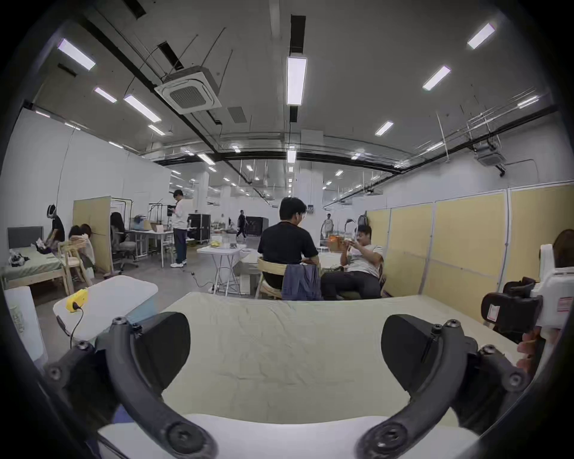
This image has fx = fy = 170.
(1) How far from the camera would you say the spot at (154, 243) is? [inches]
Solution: Approx. 154.7 in
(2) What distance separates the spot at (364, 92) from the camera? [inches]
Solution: Approx. 146.1 in
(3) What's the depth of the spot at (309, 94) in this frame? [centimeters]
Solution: Approx. 436.6 cm
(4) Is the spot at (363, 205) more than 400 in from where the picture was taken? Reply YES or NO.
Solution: NO
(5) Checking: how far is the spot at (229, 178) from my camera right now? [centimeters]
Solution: Approx. 793.4 cm
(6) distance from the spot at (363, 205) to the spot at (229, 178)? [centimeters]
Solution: Approx. 661.4 cm
